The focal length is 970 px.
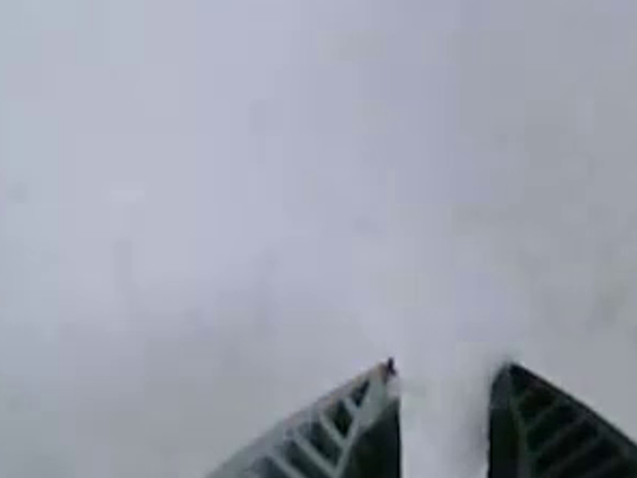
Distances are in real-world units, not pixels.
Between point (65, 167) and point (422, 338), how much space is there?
0.08m

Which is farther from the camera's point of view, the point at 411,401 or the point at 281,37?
the point at 281,37

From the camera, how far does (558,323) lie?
0.580ft

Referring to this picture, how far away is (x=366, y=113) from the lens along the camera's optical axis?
0.20m

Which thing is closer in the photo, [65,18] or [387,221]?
[387,221]

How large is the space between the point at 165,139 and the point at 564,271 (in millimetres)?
86

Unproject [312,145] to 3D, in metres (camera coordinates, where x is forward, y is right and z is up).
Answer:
(0.198, -0.001, 0.019)

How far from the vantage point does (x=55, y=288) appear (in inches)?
7.90

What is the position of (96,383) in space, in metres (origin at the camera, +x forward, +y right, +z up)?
(0.193, -0.041, -0.027)

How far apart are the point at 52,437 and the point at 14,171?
0.181 ft

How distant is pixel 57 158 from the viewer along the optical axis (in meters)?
0.21

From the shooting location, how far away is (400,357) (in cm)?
18.2

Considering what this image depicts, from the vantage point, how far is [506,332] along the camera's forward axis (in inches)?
7.03

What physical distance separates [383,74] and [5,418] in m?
0.10

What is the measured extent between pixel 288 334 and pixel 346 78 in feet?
0.18

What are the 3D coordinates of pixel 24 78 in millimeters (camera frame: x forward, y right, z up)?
(217, -61, 34)

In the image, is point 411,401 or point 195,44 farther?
point 195,44

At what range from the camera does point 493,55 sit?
0.20 metres

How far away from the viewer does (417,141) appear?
0.635ft

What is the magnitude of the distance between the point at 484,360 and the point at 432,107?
0.05 m

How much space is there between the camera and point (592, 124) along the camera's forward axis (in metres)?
0.19
